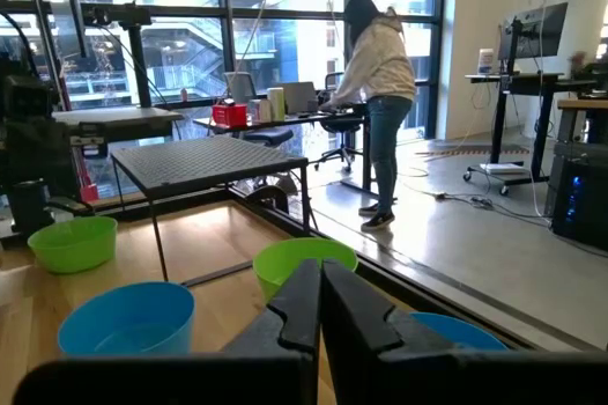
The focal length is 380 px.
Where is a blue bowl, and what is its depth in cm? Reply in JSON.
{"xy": [134, 322], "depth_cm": 39.5}
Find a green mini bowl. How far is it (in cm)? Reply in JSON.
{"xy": [65, 249], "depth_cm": 51.1}
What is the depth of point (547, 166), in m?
3.490
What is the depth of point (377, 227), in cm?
290.5
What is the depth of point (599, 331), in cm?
166.3
